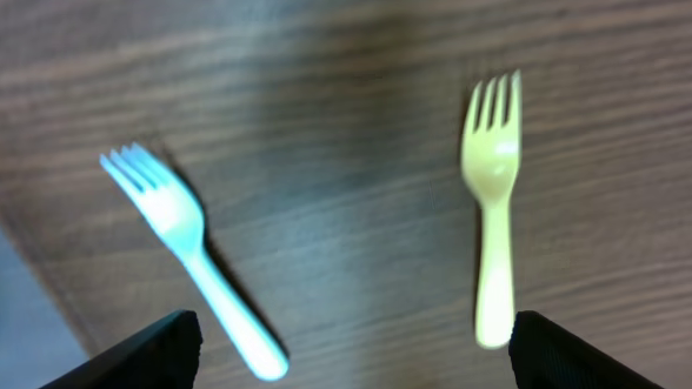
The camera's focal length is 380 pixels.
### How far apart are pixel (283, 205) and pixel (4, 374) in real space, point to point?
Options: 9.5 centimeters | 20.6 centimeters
20.6 centimeters

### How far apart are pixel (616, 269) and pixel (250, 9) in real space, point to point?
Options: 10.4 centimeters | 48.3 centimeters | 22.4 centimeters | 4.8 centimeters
22.4 centimeters

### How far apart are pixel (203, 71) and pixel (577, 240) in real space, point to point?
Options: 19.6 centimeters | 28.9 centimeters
19.6 centimeters

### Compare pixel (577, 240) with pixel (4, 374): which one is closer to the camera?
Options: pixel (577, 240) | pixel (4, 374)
pixel (577, 240)

